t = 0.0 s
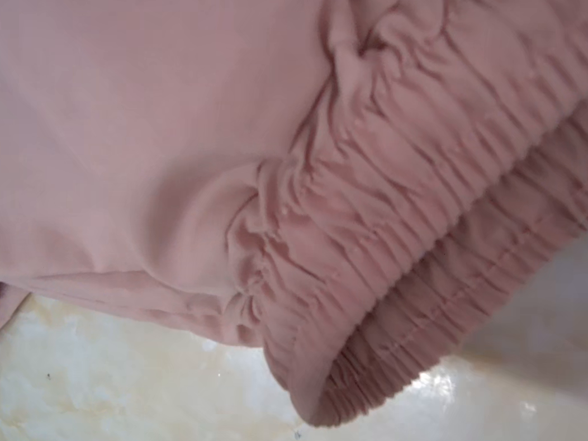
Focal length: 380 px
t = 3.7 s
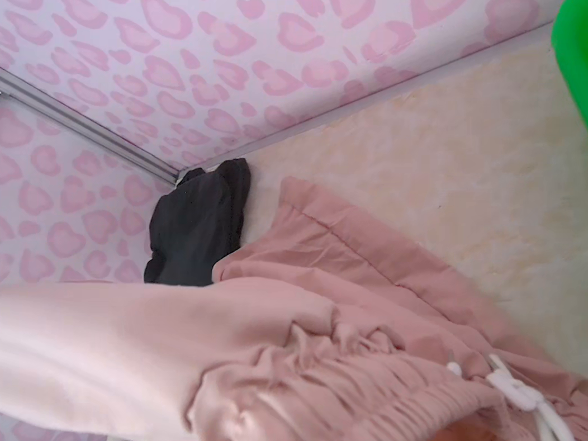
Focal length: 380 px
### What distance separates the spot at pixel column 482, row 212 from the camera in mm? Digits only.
392

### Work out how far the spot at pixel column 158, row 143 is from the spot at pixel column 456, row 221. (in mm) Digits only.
692

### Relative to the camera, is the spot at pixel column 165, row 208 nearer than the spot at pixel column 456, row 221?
No

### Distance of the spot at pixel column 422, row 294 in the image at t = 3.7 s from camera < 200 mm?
No

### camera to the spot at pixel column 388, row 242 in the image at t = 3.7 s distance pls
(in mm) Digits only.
431

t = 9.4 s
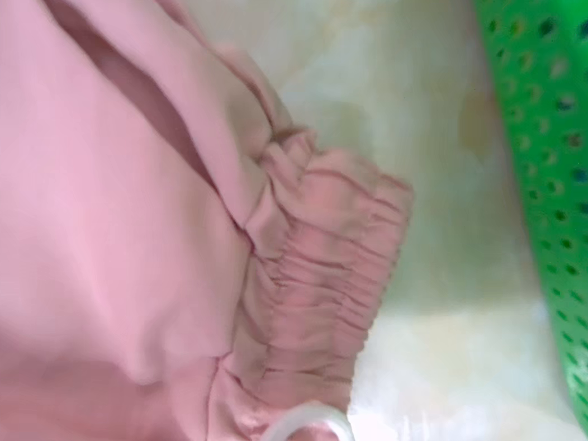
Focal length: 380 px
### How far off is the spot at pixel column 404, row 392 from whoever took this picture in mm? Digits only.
129

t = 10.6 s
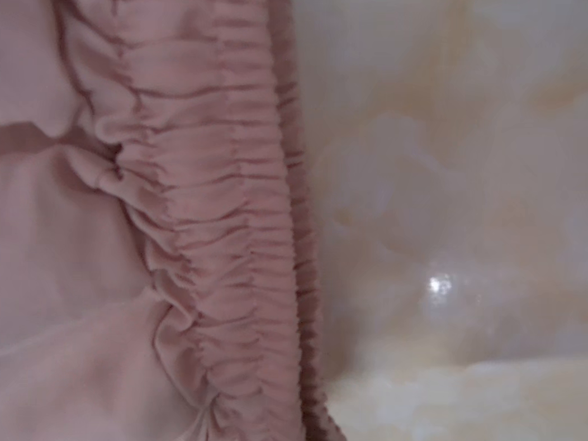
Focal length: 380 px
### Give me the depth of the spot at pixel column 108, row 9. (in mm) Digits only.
80

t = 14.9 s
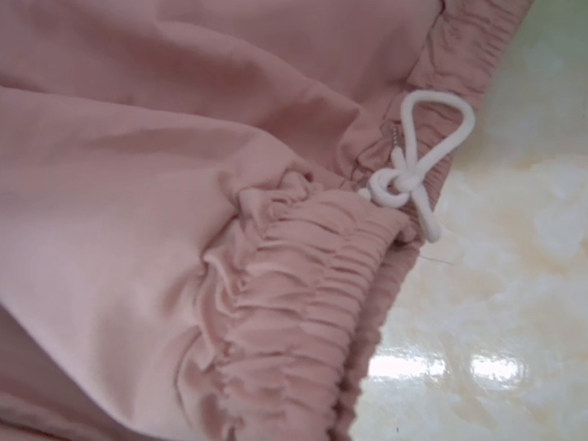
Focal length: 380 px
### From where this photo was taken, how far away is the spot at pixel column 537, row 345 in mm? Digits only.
214

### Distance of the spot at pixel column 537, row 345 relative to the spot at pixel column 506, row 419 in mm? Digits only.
49

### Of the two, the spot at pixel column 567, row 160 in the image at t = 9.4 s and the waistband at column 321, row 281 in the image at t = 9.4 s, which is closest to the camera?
spot at pixel column 567, row 160 in the image at t = 9.4 s

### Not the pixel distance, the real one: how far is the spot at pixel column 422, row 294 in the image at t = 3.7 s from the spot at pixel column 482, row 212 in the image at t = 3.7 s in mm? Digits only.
106

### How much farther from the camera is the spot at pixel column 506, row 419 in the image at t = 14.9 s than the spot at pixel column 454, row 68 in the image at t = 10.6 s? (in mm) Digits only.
131

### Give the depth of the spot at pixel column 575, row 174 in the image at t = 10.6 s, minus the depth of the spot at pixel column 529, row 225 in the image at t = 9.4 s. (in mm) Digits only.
-25

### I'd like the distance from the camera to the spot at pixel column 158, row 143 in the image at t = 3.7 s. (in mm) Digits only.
878

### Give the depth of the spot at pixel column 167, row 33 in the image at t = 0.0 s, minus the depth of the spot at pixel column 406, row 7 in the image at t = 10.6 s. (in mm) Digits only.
27

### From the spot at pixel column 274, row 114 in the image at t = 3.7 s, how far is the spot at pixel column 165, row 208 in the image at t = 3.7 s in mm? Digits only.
298

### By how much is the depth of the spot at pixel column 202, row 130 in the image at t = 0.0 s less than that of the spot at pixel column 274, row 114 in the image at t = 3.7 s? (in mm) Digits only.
575

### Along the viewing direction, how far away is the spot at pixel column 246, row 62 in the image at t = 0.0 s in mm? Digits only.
109

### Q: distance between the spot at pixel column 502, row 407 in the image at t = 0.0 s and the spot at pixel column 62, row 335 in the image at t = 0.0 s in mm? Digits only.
199

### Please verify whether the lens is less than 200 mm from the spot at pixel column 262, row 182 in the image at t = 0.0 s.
Yes

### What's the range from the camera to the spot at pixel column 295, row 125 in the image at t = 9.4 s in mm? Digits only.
116

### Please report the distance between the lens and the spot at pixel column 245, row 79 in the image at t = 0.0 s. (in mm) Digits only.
109

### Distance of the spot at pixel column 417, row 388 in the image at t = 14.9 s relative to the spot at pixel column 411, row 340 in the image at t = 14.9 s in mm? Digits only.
31

